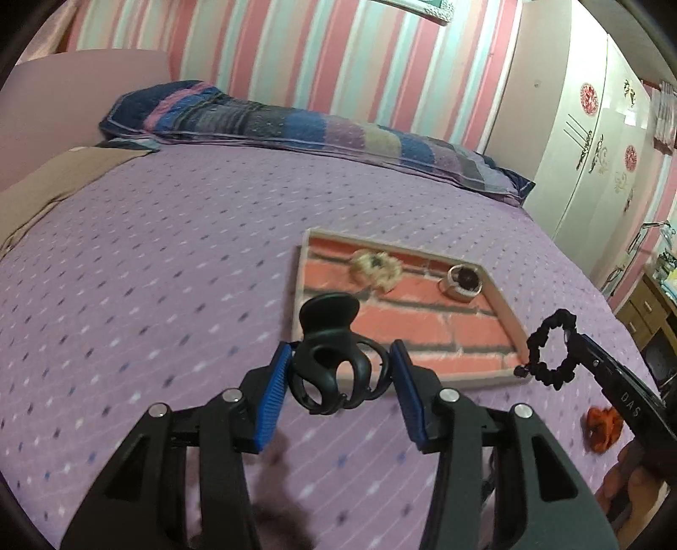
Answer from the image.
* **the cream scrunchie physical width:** 0.078 m.
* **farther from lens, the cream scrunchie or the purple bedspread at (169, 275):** The cream scrunchie.
